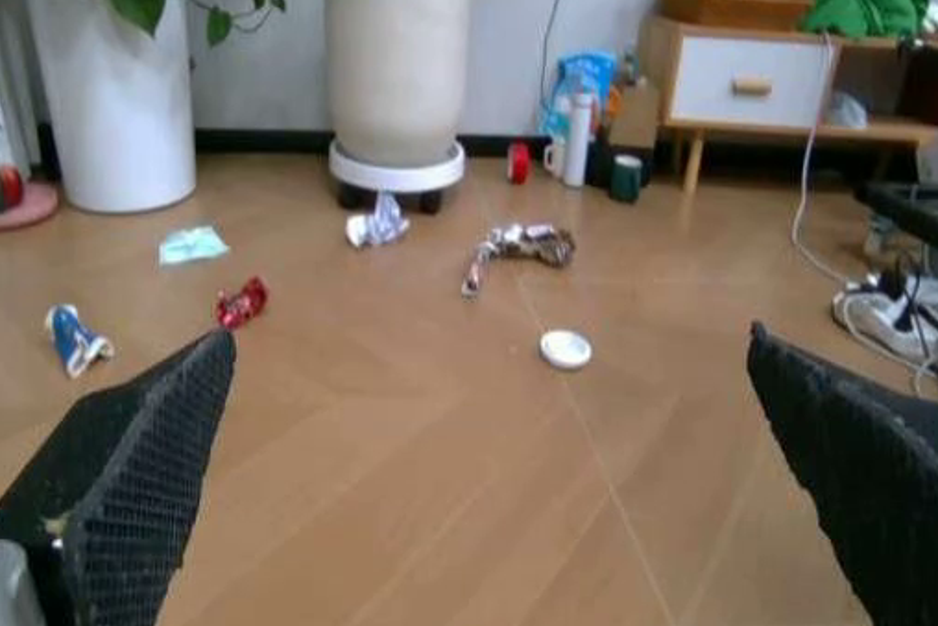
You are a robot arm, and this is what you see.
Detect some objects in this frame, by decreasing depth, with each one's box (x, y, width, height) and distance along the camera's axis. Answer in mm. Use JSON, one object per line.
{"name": "white bottle", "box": [563, 94, 32, 94], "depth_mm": 1855}
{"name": "dark green cup", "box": [609, 155, 34, 48], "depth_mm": 1803}
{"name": "crumpled paper", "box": [345, 192, 65, 57], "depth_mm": 1484}
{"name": "crumpled paper", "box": [462, 223, 114, 76], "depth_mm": 1449}
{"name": "light blue face mask", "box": [159, 225, 70, 41], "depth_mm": 1385}
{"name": "crushed red can", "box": [216, 277, 52, 54], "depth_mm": 1163}
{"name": "white round lid", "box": [539, 329, 54, 42], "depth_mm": 1118}
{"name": "crushed blue can", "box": [44, 305, 70, 74], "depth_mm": 1012}

